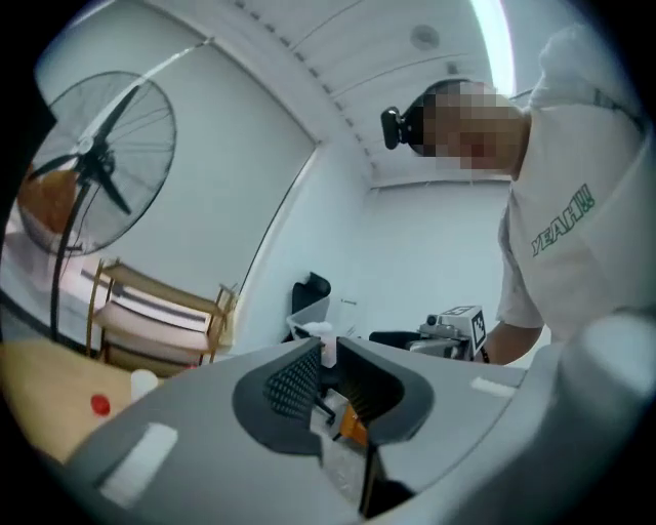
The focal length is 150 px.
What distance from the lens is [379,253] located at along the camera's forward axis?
178.7 centimetres

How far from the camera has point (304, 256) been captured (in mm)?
1409

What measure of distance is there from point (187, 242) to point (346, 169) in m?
1.81

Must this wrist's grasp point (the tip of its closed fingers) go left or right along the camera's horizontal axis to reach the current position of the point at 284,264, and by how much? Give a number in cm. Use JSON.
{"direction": "left", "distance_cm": 37.1}

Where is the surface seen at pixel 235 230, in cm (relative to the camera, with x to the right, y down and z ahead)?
(-74.7, -27.0, 112.0)

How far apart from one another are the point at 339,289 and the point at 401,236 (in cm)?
97.2

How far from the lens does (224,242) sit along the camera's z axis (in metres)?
1.07

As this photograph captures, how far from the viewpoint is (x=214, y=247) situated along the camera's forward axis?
3.344 ft

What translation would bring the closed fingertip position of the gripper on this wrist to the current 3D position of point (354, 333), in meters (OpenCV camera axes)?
(0.206, 0.528, 1.096)

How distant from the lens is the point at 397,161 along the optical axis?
69.72 inches

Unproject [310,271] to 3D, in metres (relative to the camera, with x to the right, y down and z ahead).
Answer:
(-0.174, 0.072, 1.470)

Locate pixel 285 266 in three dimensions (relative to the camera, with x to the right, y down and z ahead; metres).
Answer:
(-0.357, 0.020, 1.264)

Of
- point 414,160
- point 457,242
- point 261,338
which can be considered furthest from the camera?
point 414,160

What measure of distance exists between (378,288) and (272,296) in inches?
43.11

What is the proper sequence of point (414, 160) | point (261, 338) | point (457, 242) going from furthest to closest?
1. point (414, 160)
2. point (457, 242)
3. point (261, 338)

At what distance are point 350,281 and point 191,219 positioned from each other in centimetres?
167.5

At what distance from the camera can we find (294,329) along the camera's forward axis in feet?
3.32

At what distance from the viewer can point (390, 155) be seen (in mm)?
1726

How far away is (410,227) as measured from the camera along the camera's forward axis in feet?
5.52

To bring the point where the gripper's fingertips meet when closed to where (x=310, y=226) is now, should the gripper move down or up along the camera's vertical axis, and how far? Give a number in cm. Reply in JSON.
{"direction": "up", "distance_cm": 40.6}

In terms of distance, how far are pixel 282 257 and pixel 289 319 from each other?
0.50 m

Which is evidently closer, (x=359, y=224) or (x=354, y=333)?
(x=354, y=333)

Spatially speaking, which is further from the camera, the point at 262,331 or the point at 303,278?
the point at 303,278

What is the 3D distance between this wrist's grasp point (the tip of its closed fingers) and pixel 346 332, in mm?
1102

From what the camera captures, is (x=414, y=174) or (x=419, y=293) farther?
(x=414, y=174)

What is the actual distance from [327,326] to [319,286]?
463 mm

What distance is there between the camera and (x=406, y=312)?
4.522 ft
